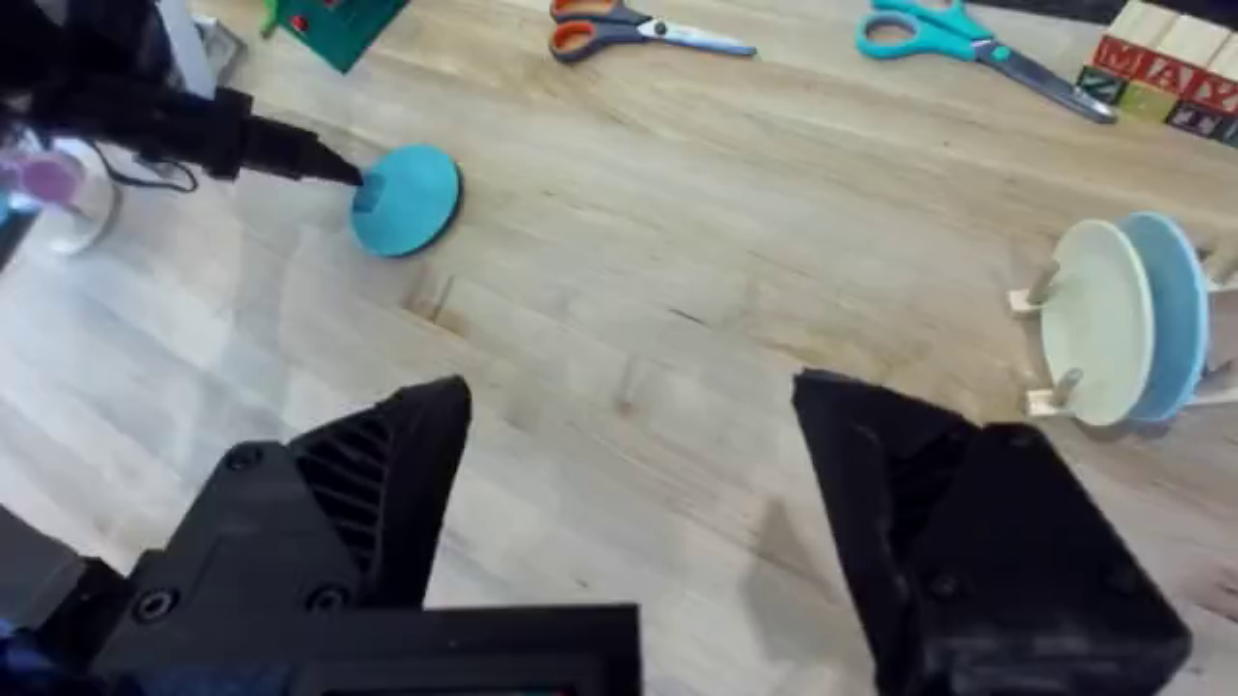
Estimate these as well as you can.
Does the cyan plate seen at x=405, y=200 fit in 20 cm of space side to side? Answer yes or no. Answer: yes
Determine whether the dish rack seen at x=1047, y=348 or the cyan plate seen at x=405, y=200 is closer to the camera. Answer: dish rack
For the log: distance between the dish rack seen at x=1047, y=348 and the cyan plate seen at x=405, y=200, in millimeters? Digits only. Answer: 540
